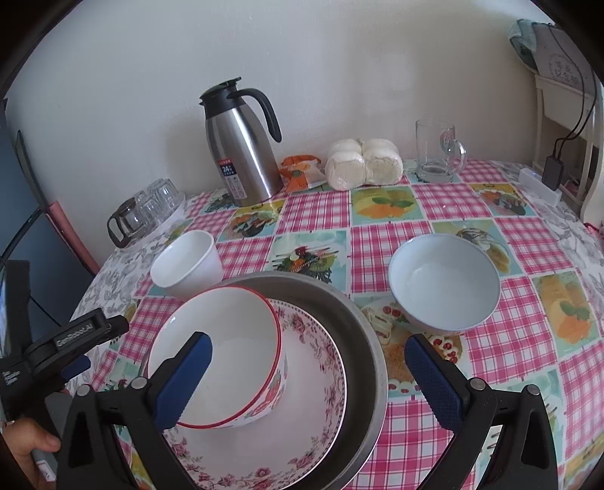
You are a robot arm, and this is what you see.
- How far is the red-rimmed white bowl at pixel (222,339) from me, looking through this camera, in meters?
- The red-rimmed white bowl at pixel (222,339) sits about 0.209 meters away.
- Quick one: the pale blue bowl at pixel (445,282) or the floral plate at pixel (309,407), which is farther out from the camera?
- The more distant is the pale blue bowl.
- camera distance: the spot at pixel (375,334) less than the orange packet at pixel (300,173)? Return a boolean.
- true
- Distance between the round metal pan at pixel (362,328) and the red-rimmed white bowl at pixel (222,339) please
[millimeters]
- About 133 millimeters, straight-line.
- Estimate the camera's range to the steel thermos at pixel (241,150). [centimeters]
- 40.3 centimeters from the camera.
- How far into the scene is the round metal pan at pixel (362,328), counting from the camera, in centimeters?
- Maybe 16.7 centimeters.
